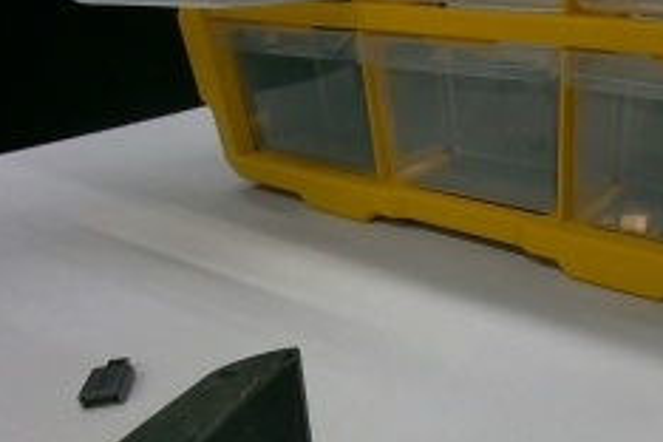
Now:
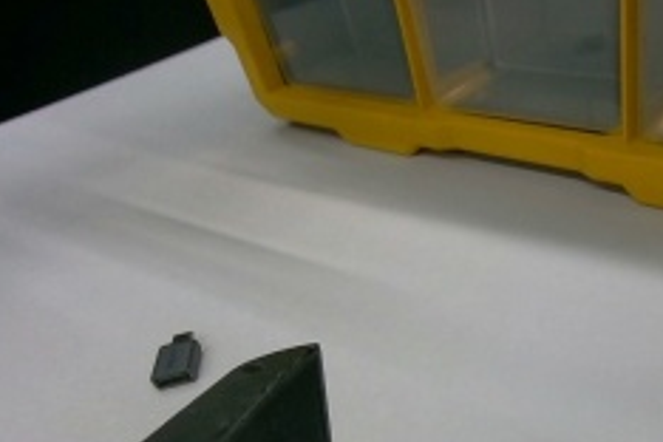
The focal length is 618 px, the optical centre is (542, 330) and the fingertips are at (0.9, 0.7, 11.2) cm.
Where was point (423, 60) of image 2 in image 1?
[386, 139]
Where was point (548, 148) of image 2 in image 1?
[491, 223]
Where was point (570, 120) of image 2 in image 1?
[514, 200]
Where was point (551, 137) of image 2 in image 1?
[494, 213]
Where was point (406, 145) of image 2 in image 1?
[362, 212]
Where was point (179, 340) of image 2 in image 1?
[113, 365]
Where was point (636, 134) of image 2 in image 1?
[569, 216]
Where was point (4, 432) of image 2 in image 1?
out of view
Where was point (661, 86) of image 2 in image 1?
[596, 178]
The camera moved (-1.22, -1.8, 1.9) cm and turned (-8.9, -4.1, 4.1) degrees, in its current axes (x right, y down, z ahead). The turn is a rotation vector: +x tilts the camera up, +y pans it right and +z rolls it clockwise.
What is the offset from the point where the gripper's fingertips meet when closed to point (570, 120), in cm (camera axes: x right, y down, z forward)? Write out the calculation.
Match in image 1: (514, 200)
Lens distortion: small
Without the rotation = (514, 200) rotated by (8.9, 4.1, -4.1) degrees = (545, 97)
Parallax in x = 545 − 570 = -25 px
Pixels from centre = 545 − 542 = 3 px
Depth = (focal length × move right − pixels from centre × move ahead) ÷ parallax = (618 × (-1.22) − 3 × 1.9) ÷ (-25) = (-753.96 − 5.7) ÷ (-25) = -759.66 ÷ (-25) = 30.4 cm
Right of the camera = (x − centre x) × depth ÷ focal length = (570 − 542) × 30.4 ÷ 618 = 1.4 cm
Down from the camera = (y − centre y) × depth ÷ focal length = (120 − 330) × 30.4 ÷ 618 = -10.3 cm
From the fingertips = (right, down, depth) − fingertips = (1.4, -10.3, 30.4) − (0.9, 0.7, 11.2) = (0.5, -11.0, 19.2) cm
Is that point where the fingertips would close? no
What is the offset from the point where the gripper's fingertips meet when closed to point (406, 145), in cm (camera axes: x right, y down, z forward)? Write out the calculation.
Match in image 1: (362, 212)
Lens distortion: small
Without the rotation = (362, 212) rotated by (8.9, 4.1, -4.1) degrees = (391, 124)
Parallax in y = 124 − 145 = -21 px
Pixels from centre = 124 − 330 = -206 px
Depth = (focal length × move down − pixels from centre × move ahead) ÷ parallax = (618 × (-1.8) − (-206) × 1.9) ÷ (-21) = (-1112.4 − (-391.4)) ÷ (-21) = -721 ÷ (-21) = 34.3 cm
Right of the camera = (x − centre x) × depth ÷ focal length = (406 − 542) × 34.3 ÷ 618 = -7.5 cm
Down from the camera = (y − centre y) × depth ÷ focal length = (145 − 330) × 34.3 ÷ 618 = -10.3 cm
From the fingertips = (right, down, depth) − fingertips = (-7.5, -10.3, 34.3) − (0.9, 0.7, 11.2) = (-8.4, -11.0, 23.1) cm
Is that point where the fingertips would close? no
